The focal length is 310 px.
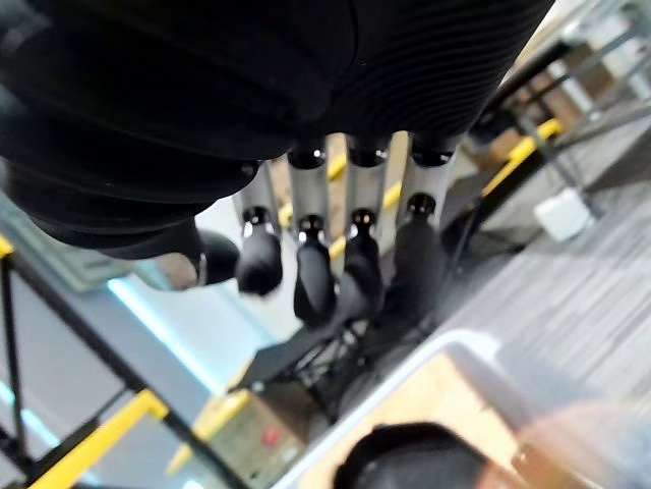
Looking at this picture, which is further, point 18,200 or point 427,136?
point 427,136

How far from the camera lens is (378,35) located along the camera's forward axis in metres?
0.059

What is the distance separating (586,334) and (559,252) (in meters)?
0.426

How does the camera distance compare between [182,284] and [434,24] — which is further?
[182,284]

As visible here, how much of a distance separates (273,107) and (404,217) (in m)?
0.071

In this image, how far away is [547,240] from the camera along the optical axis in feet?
3.887

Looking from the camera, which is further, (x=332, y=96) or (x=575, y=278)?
(x=575, y=278)

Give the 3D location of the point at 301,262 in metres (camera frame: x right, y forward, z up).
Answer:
(-0.007, 0.125, -0.002)

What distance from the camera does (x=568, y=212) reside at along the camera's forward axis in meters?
1.196

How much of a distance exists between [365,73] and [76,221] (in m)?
0.073

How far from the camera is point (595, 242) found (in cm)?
98.5

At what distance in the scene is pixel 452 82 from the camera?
0.238 ft

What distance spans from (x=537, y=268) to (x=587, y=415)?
3.675 feet

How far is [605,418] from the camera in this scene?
0.582 feet

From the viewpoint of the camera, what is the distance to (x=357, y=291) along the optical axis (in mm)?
113

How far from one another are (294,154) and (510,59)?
0.068 meters

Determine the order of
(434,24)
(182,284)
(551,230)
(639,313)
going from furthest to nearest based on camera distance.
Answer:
(551,230), (639,313), (182,284), (434,24)

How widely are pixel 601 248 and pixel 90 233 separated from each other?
128.9 cm

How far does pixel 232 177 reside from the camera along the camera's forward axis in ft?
0.242

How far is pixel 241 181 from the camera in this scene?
7.6 cm

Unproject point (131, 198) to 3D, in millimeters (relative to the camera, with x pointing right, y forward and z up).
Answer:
(-39, 64, 12)

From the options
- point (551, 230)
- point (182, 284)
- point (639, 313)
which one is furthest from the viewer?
point (551, 230)

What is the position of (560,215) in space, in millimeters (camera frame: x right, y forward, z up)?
(979, 1229, 168)
